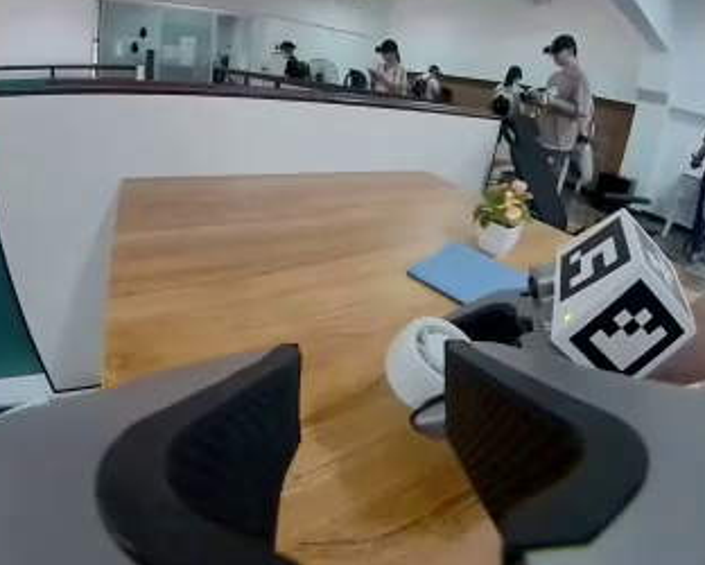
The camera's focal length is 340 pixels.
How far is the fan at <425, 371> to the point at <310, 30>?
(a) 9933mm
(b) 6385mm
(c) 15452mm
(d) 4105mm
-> b
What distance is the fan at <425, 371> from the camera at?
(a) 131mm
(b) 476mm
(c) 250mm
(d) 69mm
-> c
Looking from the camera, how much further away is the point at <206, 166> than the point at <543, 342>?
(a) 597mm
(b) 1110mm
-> a
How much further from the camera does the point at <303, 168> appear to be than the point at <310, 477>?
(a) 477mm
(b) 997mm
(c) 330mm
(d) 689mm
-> d
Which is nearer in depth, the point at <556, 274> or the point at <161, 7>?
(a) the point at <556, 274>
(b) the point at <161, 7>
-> a
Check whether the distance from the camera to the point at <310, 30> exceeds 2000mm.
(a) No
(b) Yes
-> b
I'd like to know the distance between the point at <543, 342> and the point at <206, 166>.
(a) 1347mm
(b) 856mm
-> b
